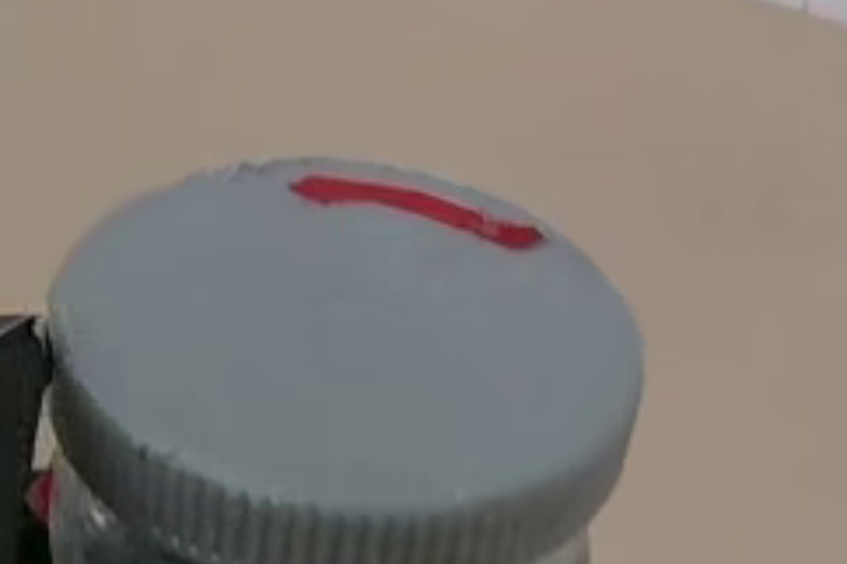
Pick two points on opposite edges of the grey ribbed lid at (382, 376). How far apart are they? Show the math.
Actual size ≈ 3.9 cm
Opposite edges: (57, 376), (638, 376)
Size in pixels = 638 - 57 = 581 px
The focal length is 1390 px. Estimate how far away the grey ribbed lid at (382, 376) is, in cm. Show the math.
Depth = focal length × actual size / size in pixels = 1390 × 3.9 / 581 = 9.3 cm
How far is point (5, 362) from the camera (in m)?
0.081
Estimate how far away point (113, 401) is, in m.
0.089
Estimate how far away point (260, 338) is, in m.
0.094
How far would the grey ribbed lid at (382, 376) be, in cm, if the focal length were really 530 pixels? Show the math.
Depth = focal length × actual size / size in pixels = 530 × 3.9 / 581 = 3.6 cm
